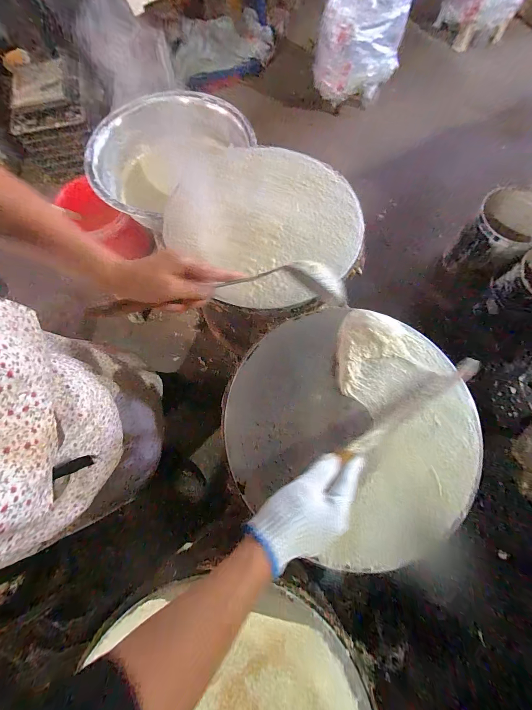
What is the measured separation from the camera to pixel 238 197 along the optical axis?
1.901ft

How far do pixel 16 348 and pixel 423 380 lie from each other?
0.527 meters

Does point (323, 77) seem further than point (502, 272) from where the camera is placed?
Yes

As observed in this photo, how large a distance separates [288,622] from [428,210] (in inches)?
75.43

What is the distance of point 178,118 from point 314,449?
1.105 meters

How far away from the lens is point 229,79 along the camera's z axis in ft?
7.015

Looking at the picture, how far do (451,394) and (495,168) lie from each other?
158.5 cm

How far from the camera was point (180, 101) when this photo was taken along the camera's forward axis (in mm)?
923

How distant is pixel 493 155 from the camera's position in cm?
148.0

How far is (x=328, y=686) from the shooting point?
352 mm

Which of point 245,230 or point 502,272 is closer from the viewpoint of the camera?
point 245,230

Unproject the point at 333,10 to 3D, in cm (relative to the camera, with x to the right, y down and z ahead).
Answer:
(35.3, -181.1, 152.5)

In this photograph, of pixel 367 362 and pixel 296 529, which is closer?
pixel 296 529

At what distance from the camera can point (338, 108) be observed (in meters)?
2.061

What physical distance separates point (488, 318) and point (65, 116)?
2.457 meters

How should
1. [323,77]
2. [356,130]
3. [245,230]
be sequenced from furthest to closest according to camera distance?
[356,130] > [323,77] > [245,230]

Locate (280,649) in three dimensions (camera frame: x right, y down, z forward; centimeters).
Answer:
(1.9, 37.8, 37.3)

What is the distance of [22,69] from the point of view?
150.6 cm

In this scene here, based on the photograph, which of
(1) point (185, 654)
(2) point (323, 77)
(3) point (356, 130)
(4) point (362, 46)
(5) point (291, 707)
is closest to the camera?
(1) point (185, 654)

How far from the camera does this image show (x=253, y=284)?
535 millimetres

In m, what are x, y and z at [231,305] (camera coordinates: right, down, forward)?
(-0.064, -0.090, 0.534)

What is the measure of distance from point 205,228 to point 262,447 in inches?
16.83

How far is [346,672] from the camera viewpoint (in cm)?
36.2
